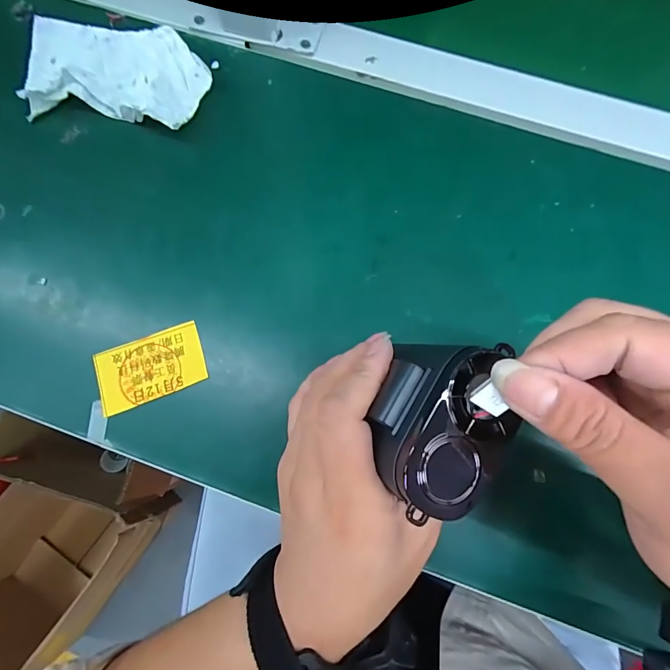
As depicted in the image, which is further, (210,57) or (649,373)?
(210,57)

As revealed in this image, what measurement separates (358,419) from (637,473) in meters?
0.09

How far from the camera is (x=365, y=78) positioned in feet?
0.93

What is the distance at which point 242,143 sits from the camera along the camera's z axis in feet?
0.91

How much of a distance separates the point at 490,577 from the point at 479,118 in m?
0.30

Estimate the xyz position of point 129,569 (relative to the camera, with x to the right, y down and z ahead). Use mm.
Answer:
(-442, 504, 823)

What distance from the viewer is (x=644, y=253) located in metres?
0.25

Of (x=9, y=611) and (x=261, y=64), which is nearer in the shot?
(x=261, y=64)

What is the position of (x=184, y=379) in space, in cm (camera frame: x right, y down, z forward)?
(-9.1, 2.7, 23.2)

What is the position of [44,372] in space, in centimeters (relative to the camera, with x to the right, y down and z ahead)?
(-41.5, 5.3, 54.6)

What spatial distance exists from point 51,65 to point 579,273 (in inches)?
15.35

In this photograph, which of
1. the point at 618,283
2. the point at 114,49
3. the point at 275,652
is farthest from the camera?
the point at 114,49

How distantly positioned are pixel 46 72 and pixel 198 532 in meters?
0.43

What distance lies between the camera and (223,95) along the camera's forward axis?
27.7cm

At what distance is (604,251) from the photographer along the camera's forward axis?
0.25m

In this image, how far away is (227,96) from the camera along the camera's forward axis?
10.90 inches

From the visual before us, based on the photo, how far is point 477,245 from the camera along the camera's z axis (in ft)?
0.83

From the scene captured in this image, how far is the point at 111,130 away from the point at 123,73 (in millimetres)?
41

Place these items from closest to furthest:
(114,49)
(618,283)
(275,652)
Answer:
(275,652), (618,283), (114,49)

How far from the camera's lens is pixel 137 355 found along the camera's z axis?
23.5cm

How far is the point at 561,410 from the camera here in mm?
122

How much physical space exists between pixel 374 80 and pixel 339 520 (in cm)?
29.4

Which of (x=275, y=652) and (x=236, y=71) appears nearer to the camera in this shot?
(x=275, y=652)
